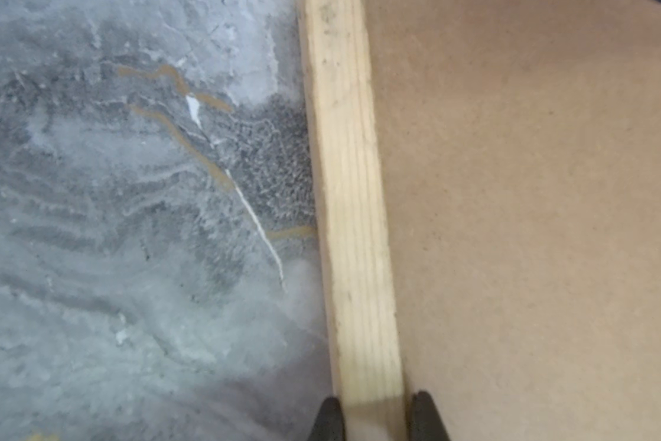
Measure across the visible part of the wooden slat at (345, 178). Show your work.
Real span ≈ 1.5 cm
Edge pixels: (315, 182), (380, 175)
Span in the image = √((380 - 315)² + (182 - 175)²) = 65 px
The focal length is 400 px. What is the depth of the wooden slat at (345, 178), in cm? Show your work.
Depth = focal length × real span / span in the image = 400 × 1.5 / 65 = 9.2 cm
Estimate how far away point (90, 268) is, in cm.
9.5
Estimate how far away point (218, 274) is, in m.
0.101
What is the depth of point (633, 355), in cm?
11.4
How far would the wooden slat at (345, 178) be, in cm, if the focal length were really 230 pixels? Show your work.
Depth = focal length × real span / span in the image = 230 × 1.5 / 65 = 5.3 cm
